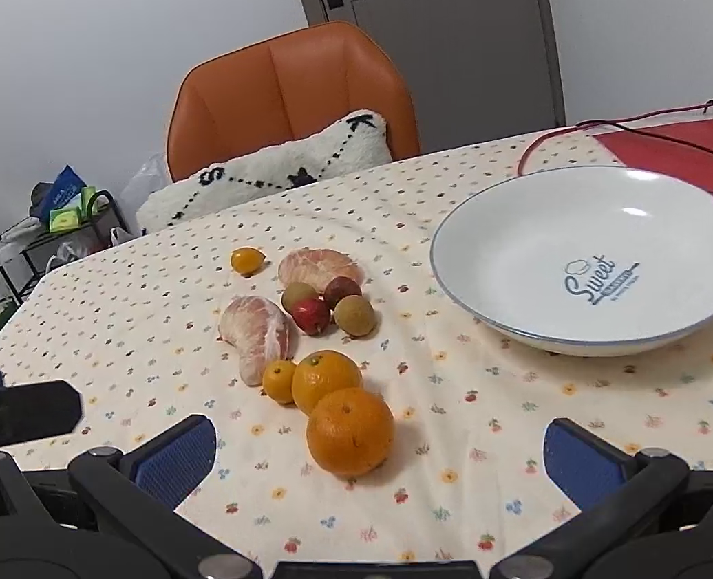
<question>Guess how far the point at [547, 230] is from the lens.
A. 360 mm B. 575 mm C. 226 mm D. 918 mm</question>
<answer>A</answer>
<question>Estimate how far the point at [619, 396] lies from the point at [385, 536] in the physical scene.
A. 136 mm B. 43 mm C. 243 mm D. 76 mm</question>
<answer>A</answer>
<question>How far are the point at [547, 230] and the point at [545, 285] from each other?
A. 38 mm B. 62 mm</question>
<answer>B</answer>
